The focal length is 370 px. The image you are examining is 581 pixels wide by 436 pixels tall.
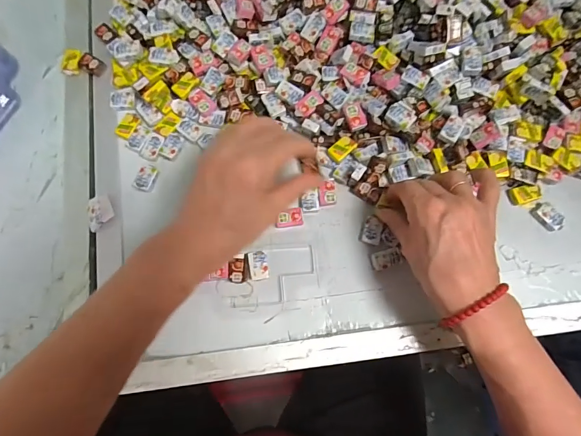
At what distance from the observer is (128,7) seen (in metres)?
0.397

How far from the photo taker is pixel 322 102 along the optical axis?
1.189 feet

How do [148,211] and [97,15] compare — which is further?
[97,15]

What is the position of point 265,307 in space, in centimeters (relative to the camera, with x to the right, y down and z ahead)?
(-2.3, 8.4, 34.2)

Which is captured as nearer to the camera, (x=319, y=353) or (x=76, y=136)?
(x=319, y=353)

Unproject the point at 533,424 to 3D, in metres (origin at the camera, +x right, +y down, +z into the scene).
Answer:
(0.160, 0.135, 0.240)

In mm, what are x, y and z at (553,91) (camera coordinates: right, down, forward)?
(260, -125, 362)

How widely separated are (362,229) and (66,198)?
0.974 feet

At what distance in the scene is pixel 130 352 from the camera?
22.7 centimetres

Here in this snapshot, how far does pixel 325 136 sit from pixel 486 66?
0.174m

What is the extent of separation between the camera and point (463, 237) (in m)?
0.269

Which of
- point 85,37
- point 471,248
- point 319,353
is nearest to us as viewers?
point 471,248

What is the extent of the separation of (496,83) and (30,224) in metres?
0.487

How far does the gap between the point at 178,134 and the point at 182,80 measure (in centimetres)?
5.6

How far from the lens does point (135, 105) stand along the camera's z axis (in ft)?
1.251

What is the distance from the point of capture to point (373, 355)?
329 mm

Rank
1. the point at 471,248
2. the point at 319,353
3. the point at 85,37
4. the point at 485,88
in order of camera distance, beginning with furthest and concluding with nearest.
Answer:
the point at 85,37 → the point at 485,88 → the point at 319,353 → the point at 471,248

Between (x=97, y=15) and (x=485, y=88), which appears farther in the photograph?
(x=97, y=15)

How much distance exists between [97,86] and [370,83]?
29.0 centimetres

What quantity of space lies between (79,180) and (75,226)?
0.048 m

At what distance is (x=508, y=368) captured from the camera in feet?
0.796

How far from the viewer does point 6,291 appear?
1.146 feet

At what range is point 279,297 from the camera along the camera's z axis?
343mm
